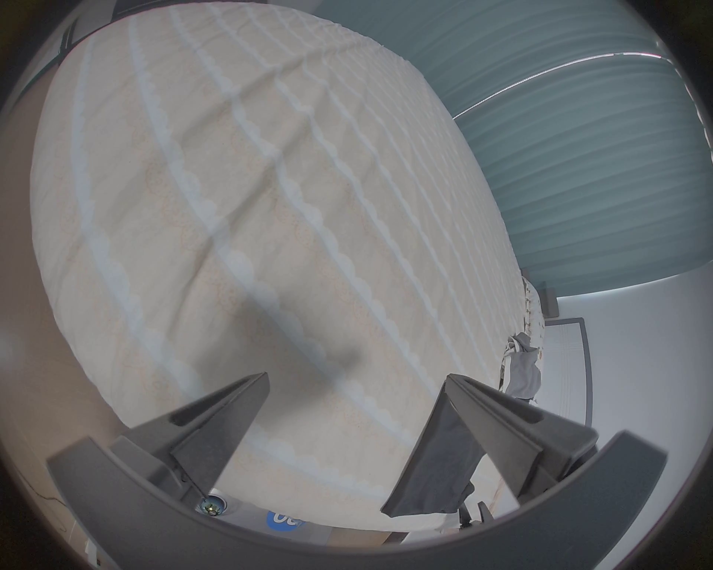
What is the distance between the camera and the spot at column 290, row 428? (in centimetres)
It's about 12.2 cm away.
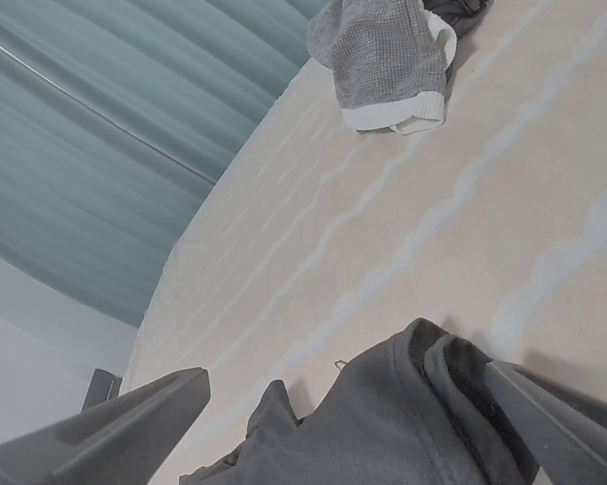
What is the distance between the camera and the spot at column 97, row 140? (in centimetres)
It's about 146.7 cm away.
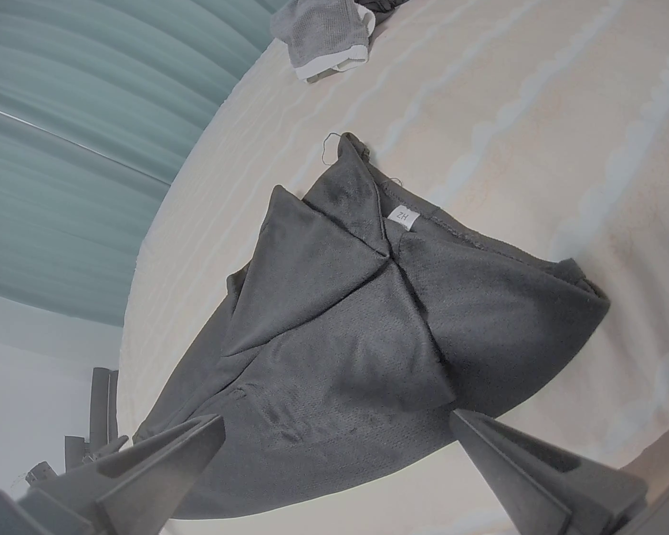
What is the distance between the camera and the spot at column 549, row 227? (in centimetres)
It's about 9.5 cm away.
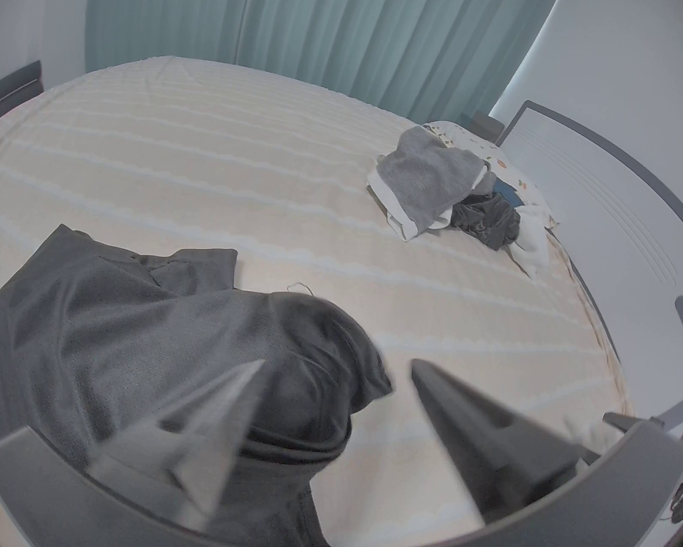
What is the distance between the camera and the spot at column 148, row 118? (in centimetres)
It's about 26.8 cm away.
